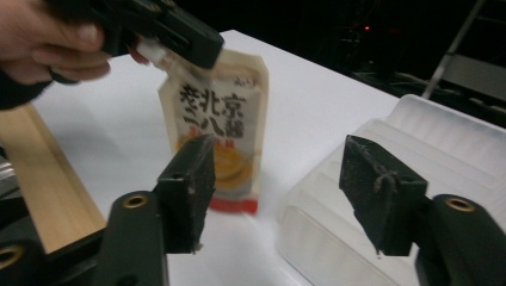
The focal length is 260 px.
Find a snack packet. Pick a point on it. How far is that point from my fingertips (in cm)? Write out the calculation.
Where the fingertips would meet: at (273, 157), depth ≈ 11.2 cm
Snack packet: at (213, 100), depth ≈ 19.6 cm
Forward = object depth − fingertip depth = 19.6 − 11.2 = 8.4 cm
Right of the fingertips ≈ -3.9 cm
Down from the fingertips ≈ -3.8 cm
Total distance = √(forward² + right² + down²) = √(8.4² + (-3.9)² + (-3.8)²) = 10.0 cm
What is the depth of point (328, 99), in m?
0.47
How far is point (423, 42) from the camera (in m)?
1.69
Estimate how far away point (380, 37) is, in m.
1.91
